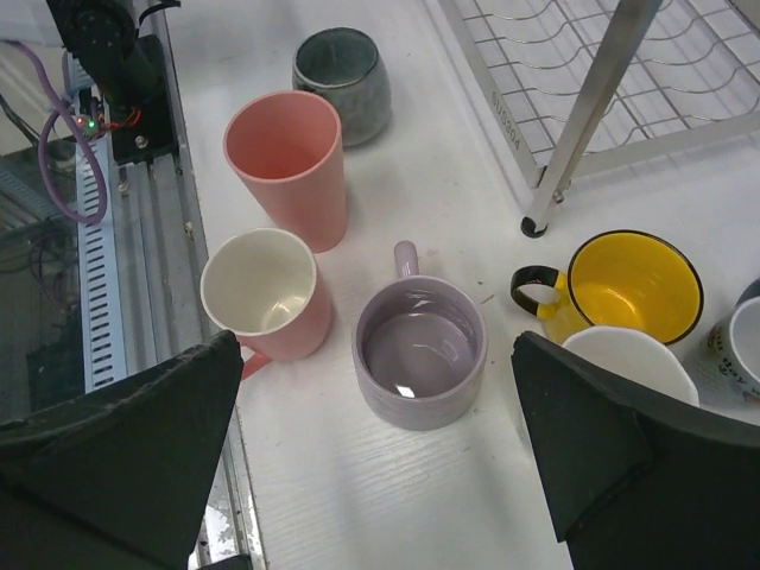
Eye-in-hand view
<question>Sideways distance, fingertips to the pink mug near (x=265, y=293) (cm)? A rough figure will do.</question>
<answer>10 centimeters left</answer>
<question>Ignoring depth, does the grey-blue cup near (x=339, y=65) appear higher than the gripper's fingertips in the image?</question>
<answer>yes</answer>
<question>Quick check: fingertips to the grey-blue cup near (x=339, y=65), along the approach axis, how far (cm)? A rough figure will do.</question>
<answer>around 36 centimeters</answer>
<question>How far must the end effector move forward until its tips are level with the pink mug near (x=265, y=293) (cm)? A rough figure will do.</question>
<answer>around 16 centimeters</answer>
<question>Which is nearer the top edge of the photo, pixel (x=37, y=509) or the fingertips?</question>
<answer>the fingertips</answer>
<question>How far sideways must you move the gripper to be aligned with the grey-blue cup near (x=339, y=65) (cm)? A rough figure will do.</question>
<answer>4 centimeters left</answer>
